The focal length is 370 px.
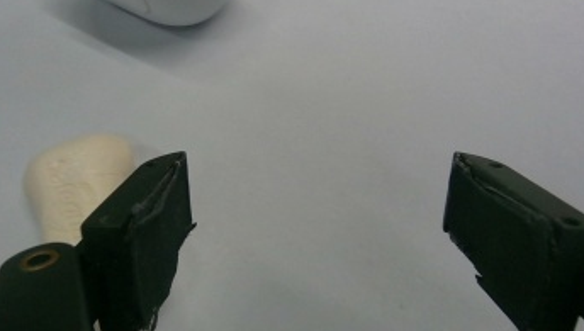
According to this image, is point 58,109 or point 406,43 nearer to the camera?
point 58,109

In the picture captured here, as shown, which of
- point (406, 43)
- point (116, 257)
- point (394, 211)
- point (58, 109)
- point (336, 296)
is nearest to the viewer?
point (116, 257)

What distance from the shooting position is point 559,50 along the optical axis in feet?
0.882

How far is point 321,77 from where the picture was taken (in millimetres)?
243

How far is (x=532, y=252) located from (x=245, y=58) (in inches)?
8.43

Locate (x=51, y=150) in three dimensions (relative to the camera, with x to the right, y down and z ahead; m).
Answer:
(-0.115, -0.007, 0.174)

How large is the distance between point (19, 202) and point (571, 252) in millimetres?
228

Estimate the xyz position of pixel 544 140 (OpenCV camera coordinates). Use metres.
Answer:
(0.154, -0.016, 0.226)

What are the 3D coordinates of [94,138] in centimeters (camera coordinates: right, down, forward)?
(-9.8, -1.4, 18.1)

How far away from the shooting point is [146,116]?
0.727 feet

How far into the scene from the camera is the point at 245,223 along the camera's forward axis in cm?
18.9

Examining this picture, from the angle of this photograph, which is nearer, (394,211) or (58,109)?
(394,211)

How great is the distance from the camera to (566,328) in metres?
0.071

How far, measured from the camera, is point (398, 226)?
0.631ft

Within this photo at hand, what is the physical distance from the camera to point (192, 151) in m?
0.210

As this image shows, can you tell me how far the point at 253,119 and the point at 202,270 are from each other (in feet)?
0.305

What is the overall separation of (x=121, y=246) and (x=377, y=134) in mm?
179

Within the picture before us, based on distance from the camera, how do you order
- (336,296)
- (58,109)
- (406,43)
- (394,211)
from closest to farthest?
(336,296)
(394,211)
(58,109)
(406,43)

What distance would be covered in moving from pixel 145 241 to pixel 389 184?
0.518 feet

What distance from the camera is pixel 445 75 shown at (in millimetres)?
250

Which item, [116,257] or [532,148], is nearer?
[116,257]

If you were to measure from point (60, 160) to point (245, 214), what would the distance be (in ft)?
0.299

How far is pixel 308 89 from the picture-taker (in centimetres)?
23.8
